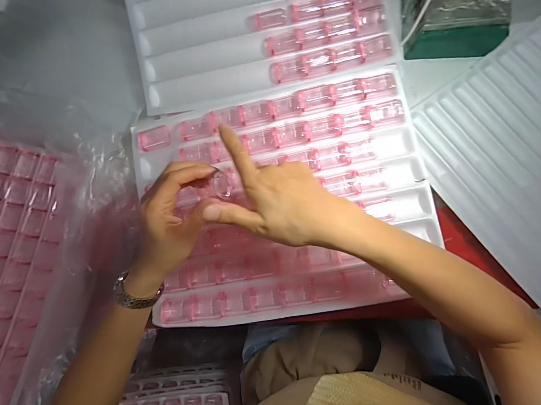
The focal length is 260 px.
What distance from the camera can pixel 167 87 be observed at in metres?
0.43

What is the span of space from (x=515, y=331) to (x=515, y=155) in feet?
0.90

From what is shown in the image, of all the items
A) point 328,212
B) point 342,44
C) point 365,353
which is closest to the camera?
point 328,212

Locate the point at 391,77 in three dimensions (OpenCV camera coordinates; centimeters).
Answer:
(16.3, -17.0, 34.9)

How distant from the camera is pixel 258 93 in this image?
0.45 meters

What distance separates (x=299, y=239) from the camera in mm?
225

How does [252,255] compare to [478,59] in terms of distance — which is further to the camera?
[478,59]

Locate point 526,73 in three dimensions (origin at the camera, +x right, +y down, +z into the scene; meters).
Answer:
(0.384, -0.194, 0.387)

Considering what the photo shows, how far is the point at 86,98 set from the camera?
0.51m

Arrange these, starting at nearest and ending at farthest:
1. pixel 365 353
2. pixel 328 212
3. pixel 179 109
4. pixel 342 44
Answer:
pixel 328 212
pixel 365 353
pixel 342 44
pixel 179 109

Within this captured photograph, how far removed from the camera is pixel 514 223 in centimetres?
35.9

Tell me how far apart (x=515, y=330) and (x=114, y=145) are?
503 millimetres

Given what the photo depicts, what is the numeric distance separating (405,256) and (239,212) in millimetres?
153

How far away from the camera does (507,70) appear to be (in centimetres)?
39.0

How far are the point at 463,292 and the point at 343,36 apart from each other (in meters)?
0.38

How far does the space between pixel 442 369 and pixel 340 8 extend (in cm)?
58.2

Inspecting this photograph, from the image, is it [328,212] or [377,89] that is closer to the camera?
[328,212]

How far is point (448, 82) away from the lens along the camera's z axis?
40.0 cm

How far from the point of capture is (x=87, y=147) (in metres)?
0.34

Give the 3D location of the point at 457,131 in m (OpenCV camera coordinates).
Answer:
(0.281, -0.107, 0.386)

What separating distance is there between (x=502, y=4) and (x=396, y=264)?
1.347 feet

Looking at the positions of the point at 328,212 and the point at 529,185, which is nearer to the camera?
the point at 328,212

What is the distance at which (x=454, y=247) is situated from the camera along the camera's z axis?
0.39 metres
